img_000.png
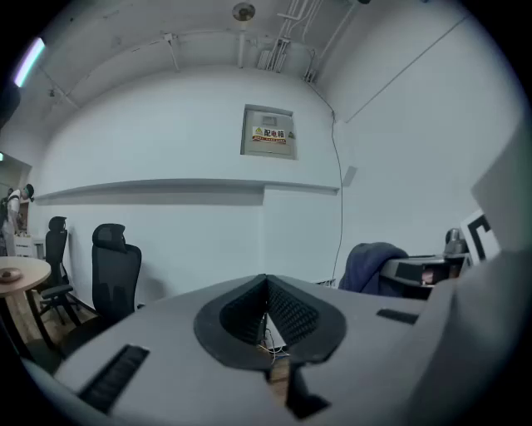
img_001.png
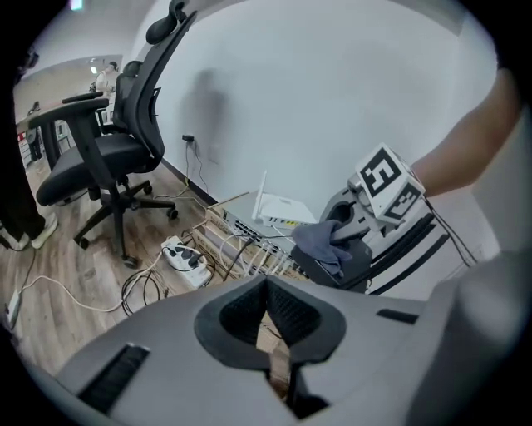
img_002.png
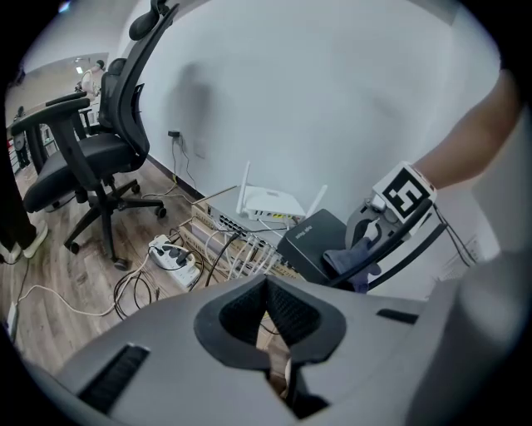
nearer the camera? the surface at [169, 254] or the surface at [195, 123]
The surface at [169, 254].
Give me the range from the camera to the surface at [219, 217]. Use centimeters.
About 31.2 cm.
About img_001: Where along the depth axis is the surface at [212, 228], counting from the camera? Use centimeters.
About 39.8 cm.
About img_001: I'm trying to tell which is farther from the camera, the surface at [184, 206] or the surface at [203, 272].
The surface at [184, 206].
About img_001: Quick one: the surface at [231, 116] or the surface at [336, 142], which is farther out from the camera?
The surface at [231, 116].
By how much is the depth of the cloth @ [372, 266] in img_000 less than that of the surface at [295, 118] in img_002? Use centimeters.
21.5 cm.
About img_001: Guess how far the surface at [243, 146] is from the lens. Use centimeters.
About 53.4 cm.
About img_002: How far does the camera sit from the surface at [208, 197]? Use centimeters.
About 40.8 cm.
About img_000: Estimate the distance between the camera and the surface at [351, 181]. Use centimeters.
About 98.8 cm.
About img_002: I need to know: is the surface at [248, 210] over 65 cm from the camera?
No.
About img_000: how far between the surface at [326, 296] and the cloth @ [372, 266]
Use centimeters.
About 13.3 cm.
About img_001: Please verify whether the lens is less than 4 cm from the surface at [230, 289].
No.
